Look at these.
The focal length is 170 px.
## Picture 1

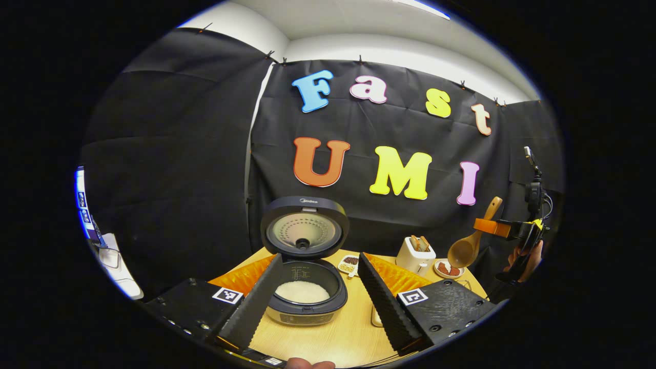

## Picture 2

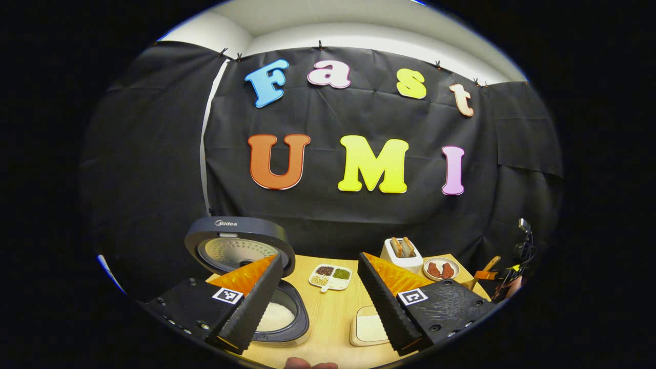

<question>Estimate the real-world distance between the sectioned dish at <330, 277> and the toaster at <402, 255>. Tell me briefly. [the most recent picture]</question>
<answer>27.0cm</answer>
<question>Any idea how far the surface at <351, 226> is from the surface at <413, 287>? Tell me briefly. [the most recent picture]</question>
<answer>Best guess: 66.6cm.</answer>
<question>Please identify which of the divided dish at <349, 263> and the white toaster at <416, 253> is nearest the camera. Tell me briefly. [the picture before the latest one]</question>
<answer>The white toaster.</answer>
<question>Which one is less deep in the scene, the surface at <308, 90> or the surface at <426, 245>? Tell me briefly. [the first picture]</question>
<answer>The surface at <426, 245>.</answer>
